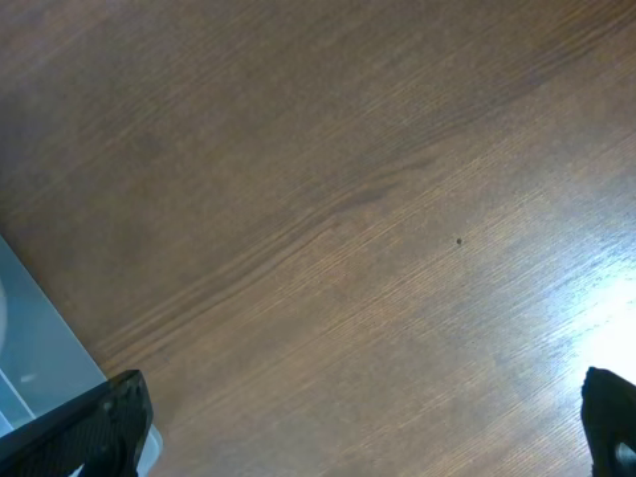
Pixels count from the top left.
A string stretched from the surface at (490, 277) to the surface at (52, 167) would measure 16.1 inches.
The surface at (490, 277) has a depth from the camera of 14.2 inches.
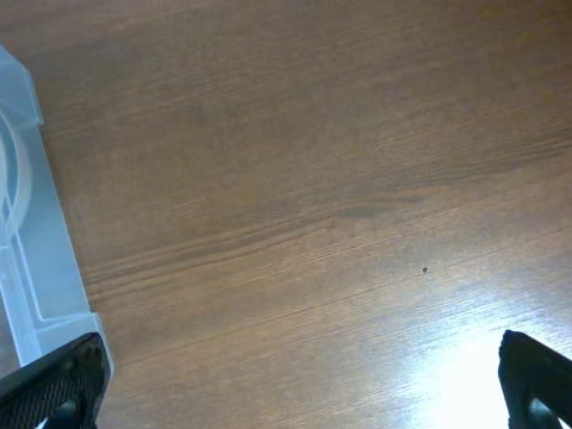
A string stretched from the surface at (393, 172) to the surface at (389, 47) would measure 5.5 inches.
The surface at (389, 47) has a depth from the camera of 16.5 inches.
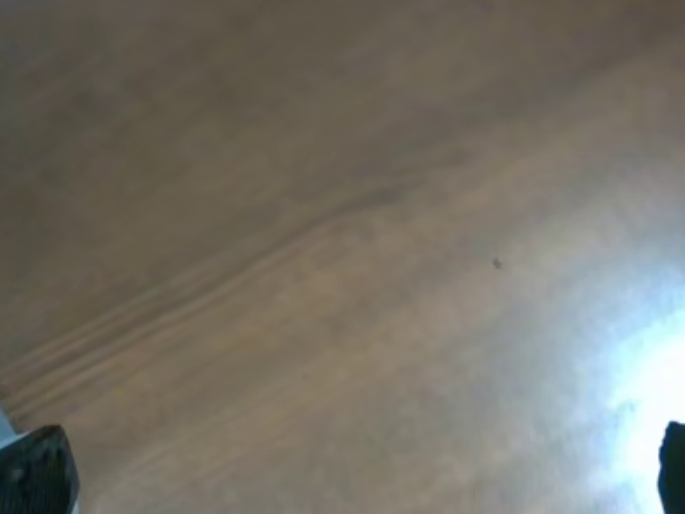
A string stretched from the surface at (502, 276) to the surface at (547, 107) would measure 4.4 inches.
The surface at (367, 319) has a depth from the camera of 15.0 inches.
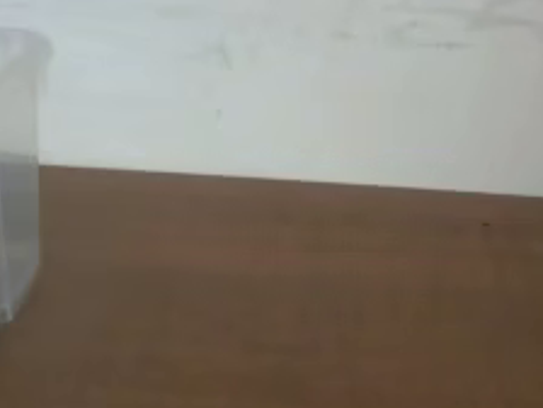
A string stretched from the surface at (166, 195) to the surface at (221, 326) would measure 7.1 inches.
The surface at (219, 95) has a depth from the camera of 24.1 inches.
